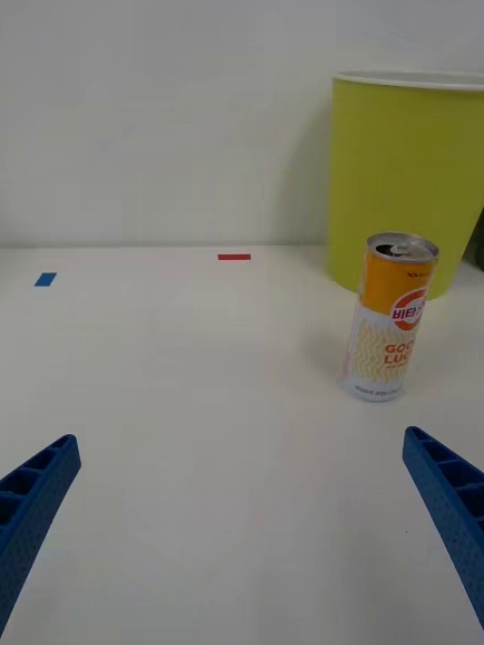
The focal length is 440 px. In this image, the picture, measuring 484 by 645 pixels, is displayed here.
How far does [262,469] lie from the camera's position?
0.307 metres

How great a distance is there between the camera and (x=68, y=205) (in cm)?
60.3

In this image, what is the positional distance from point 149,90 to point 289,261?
276 millimetres

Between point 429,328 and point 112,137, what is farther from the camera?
point 112,137

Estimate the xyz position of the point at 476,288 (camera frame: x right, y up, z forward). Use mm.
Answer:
(296, 43, 548)

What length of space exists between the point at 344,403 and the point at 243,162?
0.360m

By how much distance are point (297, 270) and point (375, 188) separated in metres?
0.162

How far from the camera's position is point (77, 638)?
0.213 meters

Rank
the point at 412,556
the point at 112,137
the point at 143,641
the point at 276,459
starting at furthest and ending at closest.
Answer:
the point at 112,137 → the point at 276,459 → the point at 412,556 → the point at 143,641

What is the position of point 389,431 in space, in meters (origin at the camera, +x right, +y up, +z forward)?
(0.116, -0.085, 0.342)

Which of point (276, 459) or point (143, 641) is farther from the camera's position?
point (276, 459)

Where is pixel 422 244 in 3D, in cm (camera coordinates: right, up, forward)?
(13.3, 5.7, 32.0)

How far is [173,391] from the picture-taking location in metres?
0.380

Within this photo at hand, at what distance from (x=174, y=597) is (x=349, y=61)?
0.566m

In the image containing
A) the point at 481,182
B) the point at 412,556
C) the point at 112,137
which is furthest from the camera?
the point at 112,137

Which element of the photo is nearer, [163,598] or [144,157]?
[163,598]

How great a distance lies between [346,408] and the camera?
0.364 m

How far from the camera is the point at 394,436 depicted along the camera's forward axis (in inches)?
13.24

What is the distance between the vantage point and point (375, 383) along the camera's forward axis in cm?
35.8

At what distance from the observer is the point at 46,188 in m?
0.588

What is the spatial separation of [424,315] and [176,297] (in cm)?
28.5

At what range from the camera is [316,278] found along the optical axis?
56.5 centimetres

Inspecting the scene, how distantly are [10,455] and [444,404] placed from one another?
0.344m
